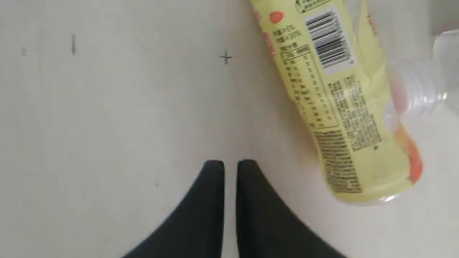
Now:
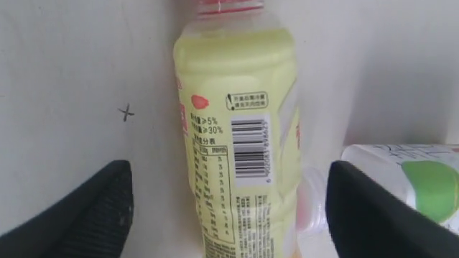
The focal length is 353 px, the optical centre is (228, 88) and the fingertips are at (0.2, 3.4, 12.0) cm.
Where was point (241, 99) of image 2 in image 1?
[308, 1]
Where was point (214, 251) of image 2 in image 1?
[325, 141]
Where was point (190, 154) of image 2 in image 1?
[282, 69]
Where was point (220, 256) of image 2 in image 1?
[330, 143]
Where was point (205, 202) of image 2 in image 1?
[304, 98]
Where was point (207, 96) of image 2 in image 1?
[280, 9]
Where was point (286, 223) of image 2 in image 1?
[381, 99]
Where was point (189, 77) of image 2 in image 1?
[263, 1]
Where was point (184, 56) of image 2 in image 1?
out of view
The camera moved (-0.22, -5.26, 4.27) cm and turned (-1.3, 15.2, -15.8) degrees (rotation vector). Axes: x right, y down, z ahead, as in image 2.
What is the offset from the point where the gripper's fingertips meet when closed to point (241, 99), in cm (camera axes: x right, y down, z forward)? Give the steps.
In image 1: (308, 1)
Lens distortion: small
With the camera's turn undone = (308, 1) rotated by (1.3, -15.2, 15.8) degrees = (235, 7)
Disparity in y = 7 − 99 = -92 px
Pixels from centre = 7 − 88 = -81 px
Depth = (focal length × move down − pixels from centre × move ahead) ÷ disparity = (353 × (-5.26) − (-81) × 4.27) ÷ (-92) = (-1856.78 − (-345.87)) ÷ (-92) = -1510.91 ÷ (-92) = 16.4 cm
Right of the camera = (x − centre x) × depth ÷ focal length = (241 − 228) × 16.4 ÷ 353 = 0.6 cm
Down from the camera = (y − centre y) × depth ÷ focal length = (99 − 88) × 16.4 ÷ 353 = 0.5 cm
From the fingertips = (right, down, depth) − fingertips = (0.6, 0.5, 16.4) − (0.2, 3.4, 12.0) = (0.4, -2.9, 4.4) cm
Is that point where the fingertips would close? no
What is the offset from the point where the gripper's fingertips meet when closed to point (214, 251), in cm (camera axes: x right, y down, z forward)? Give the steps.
In image 1: (325, 141)
Lens distortion: small
With the camera's turn undone = (325, 141) rotated by (1.3, -15.2, 15.8) degrees = (214, 142)
Disparity in y = 142 − 251 = -109 px
Pixels from centre = 142 − 88 = 54 px
Depth = (focal length × move down − pixels from centre × move ahead) ÷ disparity = (353 × (-5.26) − 54 × 4.27) ÷ (-109) = (-1856.78 − 230.58) ÷ (-109) = -2087.36 ÷ (-109) = 19.2 cm
Right of the camera = (x − centre x) × depth ÷ focal length = (214 − 228) × 19.2 ÷ 353 = -0.8 cm
Down from the camera = (y − centre y) × depth ÷ focal length = (251 − 88) × 19.2 ÷ 353 = 8.9 cm
From the fingertips = (right, down, depth) − fingertips = (-0.8, 8.9, 19.2) − (0.2, 3.4, 12.0) = (-1.0, 5.5, 7.2) cm
Is that point where the fingertips would close? no
